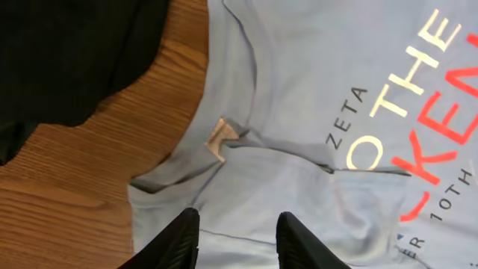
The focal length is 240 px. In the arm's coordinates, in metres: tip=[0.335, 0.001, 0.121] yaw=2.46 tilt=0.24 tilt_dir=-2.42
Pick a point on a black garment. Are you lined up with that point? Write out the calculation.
Black garment: at (75, 52)
Going straight down, the gripper lands at: (233, 140)
Gap right in the picture ≈ -0.104 m
Gap up in the picture ≈ 0.071 m
Picture right, in the arm's axes = (cos(yaw), sin(yaw)) = (cos(2.46), sin(2.46)) = (-0.777, 0.630)
Picture up, in the arm's axes = (-sin(yaw), cos(yaw)) = (-0.630, -0.777)
Move = gap right * picture right + gap up * picture up = -0.104 * (-0.777, 0.630) + 0.071 * (-0.630, -0.777) = (0.036, -0.121) m
Target = tip + move = (0.335, 0.001) + (0.036, -0.121) = (0.371, -0.120) m
Length of the move = sqrt(0.036^2 + (-0.121)^2) = 0.126 m
Lined up (within 0.02 m)? 0.126 >= 0.02, so no
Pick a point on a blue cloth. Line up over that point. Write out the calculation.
Blue cloth: at (314, 90)
Going straight down, the gripper lands at: (233, 140)
Gap right in the picture ≈ 0.071 m
Gap up in the picture ≈ 0.046 m
Picture right, in the arm's axes = (cos(yaw), sin(yaw)) = (cos(2.46), sin(2.46)) = (-0.777, 0.630)
Picture up, in the arm's axes = (-sin(yaw), cos(yaw)) = (-0.630, -0.777)
Move = gap right * picture right + gap up * picture up = 0.071 * (-0.777, 0.630) + 0.046 * (-0.630, -0.777) = (-0.084, 0.009) m
Target = tip + move = (0.335, 0.001) + (-0.084, 0.009) = (0.251, 0.010) m
Length of the move = sqrt((-0.084)^2 + 0.009^2) = 0.084 m
Lined up before moving (within 0.02 m)? 0.084 >= 0.02, so no
